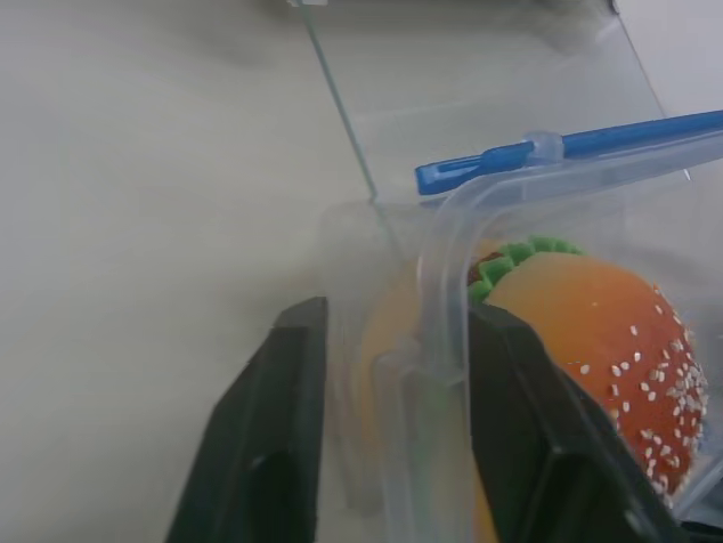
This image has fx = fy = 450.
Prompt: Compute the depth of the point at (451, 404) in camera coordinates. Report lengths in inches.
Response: ~3.2 in

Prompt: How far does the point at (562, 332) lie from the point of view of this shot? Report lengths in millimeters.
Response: ~96 mm

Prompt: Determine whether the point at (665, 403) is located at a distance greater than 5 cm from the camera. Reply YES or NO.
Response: YES

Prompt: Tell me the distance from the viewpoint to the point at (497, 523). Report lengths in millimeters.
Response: ~69 mm

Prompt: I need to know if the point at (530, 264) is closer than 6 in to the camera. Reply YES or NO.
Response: YES

